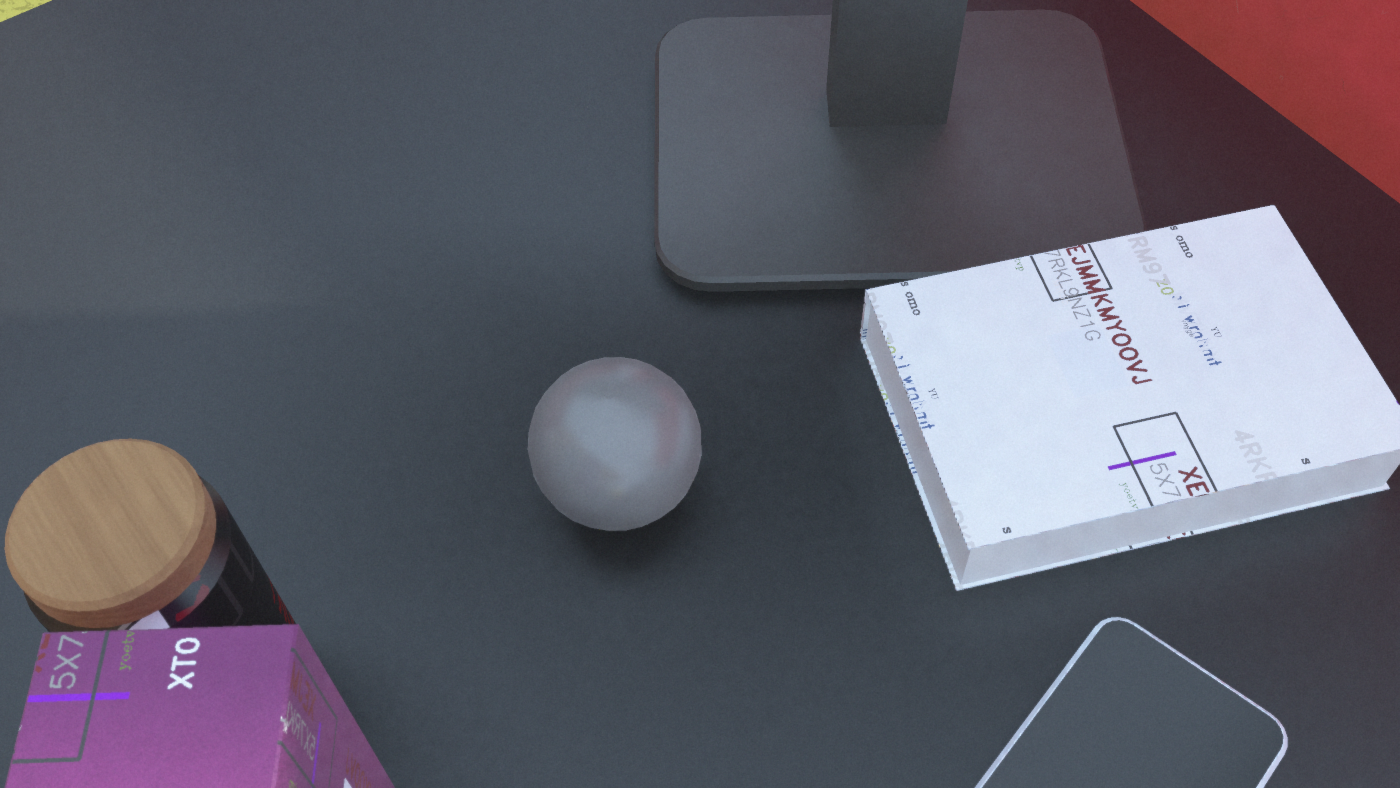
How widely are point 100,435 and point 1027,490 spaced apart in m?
0.378

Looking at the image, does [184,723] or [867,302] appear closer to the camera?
[184,723]

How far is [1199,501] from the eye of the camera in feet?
1.773

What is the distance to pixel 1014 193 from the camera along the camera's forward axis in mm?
649

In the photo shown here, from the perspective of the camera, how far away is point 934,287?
58.9 cm

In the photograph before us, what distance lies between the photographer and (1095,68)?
0.693m

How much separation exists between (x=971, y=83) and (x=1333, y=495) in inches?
10.06

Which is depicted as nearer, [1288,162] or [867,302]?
[867,302]

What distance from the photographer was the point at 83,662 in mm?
355

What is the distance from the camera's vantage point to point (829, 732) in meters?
0.519

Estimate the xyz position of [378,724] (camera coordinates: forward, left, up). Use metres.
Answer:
(0.524, 0.118, -0.121)

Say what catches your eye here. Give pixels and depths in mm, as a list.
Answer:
- monitor (882, 145): 667 mm
- book (1126, 394): 558 mm

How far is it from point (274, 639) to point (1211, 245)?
419mm

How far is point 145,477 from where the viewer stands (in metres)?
0.419

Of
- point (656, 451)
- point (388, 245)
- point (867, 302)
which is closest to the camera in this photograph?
point (656, 451)

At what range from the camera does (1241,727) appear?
509 mm

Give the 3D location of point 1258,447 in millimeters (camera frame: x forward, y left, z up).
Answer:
(543, -212, -20)

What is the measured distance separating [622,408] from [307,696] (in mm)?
185
